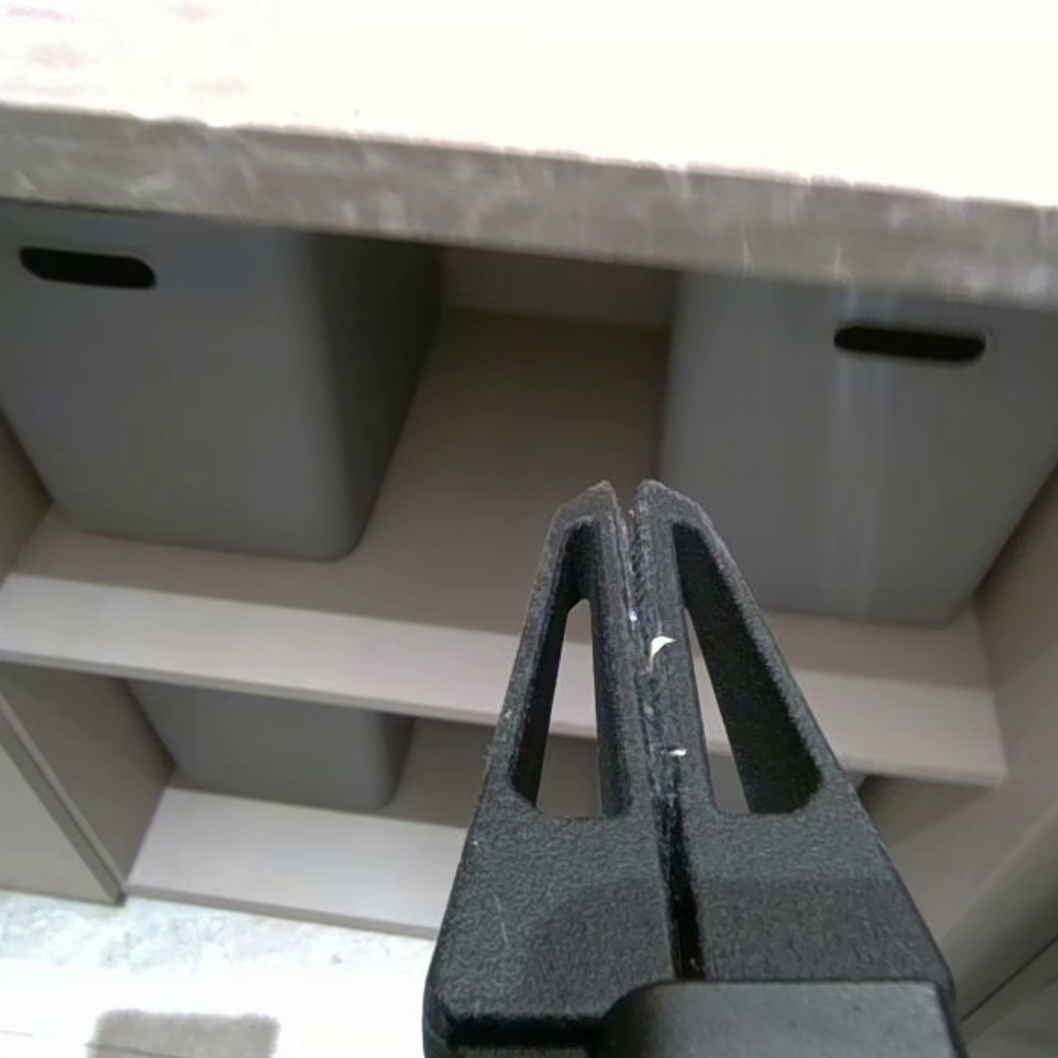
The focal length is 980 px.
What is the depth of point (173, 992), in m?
0.951
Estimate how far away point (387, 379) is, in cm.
74.2
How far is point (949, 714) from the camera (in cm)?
66.4
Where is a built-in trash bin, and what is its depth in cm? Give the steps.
Pixel: (876, 414)
Opposite edges: (664, 432), (1045, 476)
Span in the image = sqrt((1045 - 664)**2 + (476 - 432)**2) = 384 px
Real span ~ 22.6 cm
Depth = focal length * real span / span in the image = 980 * 22.6 / 384 = 57.7 cm
